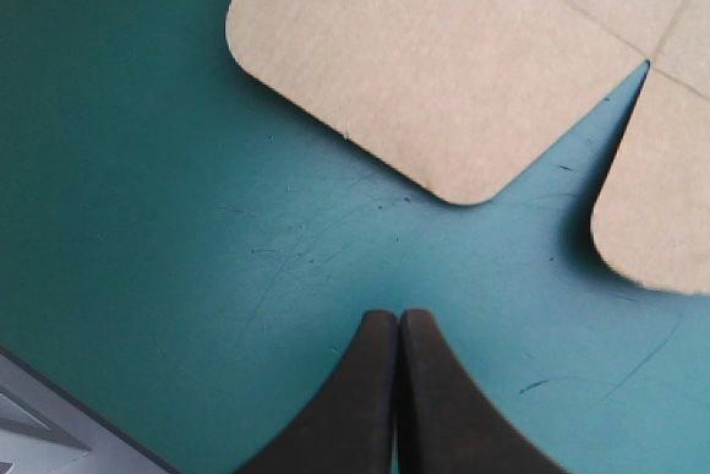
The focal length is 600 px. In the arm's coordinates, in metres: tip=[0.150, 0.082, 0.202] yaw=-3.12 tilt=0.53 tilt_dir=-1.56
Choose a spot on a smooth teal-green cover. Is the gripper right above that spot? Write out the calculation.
Smooth teal-green cover: pixel (200, 241)
Where the gripper would land: (387, 325)
Gap right in the image: about -0.078 m
Gap up in the image: about 0.032 m
Image right, in the arm's axes = (cos(yaw), sin(yaw)) = (cos(-3.12), sin(-3.12)) = (-1.000, -0.022)
Image up, in the arm's axes = (-sin(yaw), cos(yaw)) = (0.022, -1.000)
Move = gap right * image right + gap up * image up = -0.078 * (-1.000, -0.022) + 0.032 * (0.022, -1.000) = (0.079, -0.030) m
Target = tip + move = (0.150, 0.082) + (0.079, -0.030) = (0.229, 0.052) m
Length of the move = sqrt(0.079^2 + (-0.030)^2) = 0.085 m
Lined up (within 0.02 m)? 0.085 >= 0.02, so no
